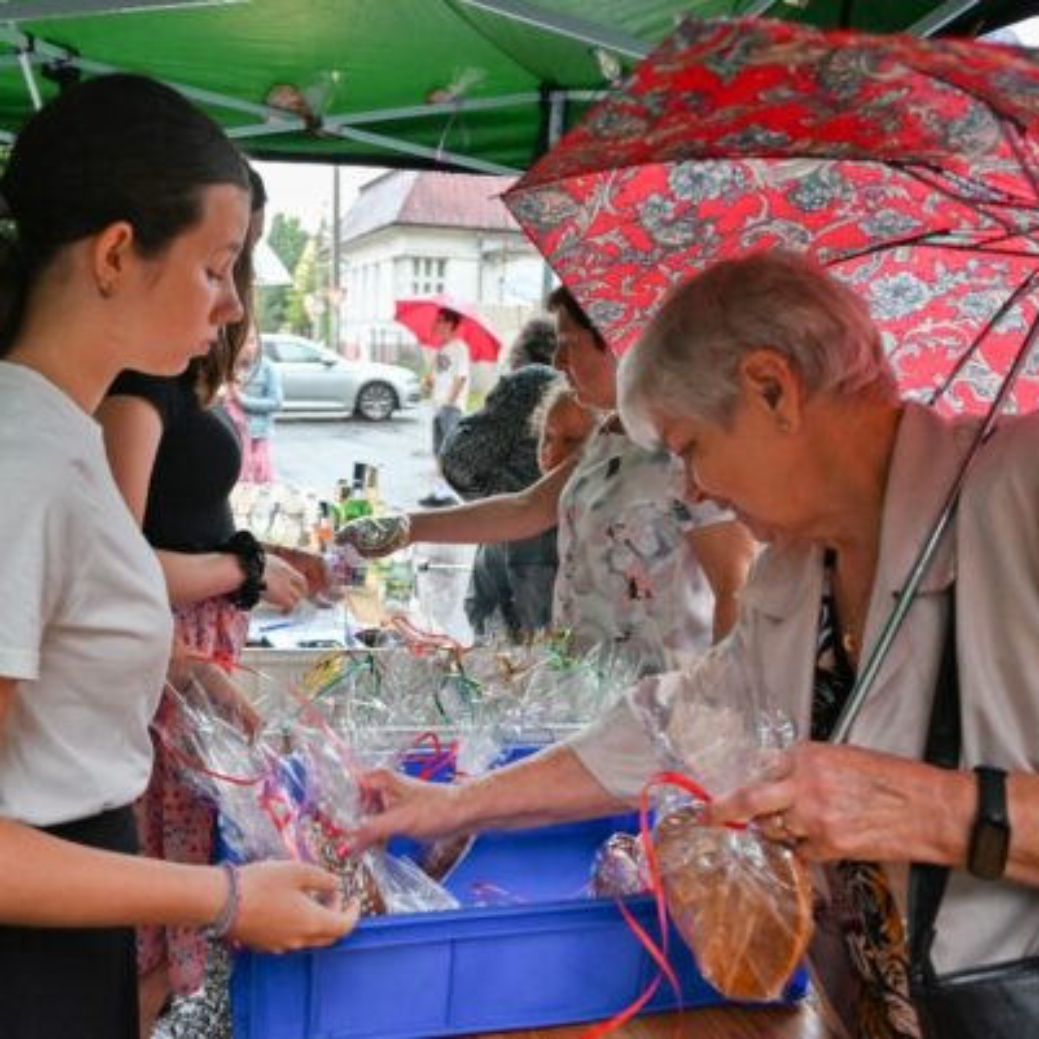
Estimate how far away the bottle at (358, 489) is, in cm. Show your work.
Edge pixels: (365, 462), (357, 517)
Actual size ≈ 22.3 cm
Size in pixels = √((365 − 357)² + (517 − 462)²) = 56 px
Focal length ≈ 1070 px
Distance from the camera = focal length × actual size / size in pixels = 1070 × 22.3 / 56 = 426.1 cm
